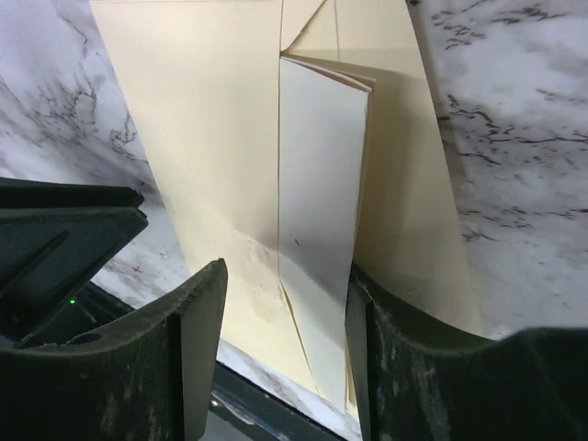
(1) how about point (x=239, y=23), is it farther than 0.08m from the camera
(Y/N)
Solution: Y.
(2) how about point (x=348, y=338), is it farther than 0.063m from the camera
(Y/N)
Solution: Y.
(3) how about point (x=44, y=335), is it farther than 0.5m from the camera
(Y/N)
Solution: N.
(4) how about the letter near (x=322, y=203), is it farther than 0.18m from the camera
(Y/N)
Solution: N.
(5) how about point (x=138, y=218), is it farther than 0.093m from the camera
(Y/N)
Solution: Y.
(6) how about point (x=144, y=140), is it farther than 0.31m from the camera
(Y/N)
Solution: N.
